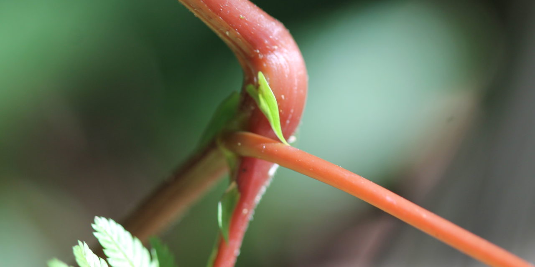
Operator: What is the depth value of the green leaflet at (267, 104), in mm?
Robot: 66 mm
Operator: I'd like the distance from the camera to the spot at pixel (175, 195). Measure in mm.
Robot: 82 mm
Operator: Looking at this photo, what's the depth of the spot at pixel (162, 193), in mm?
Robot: 83 mm
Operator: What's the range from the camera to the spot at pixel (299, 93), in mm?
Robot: 71 mm
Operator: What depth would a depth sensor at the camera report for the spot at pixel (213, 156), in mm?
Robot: 78 mm
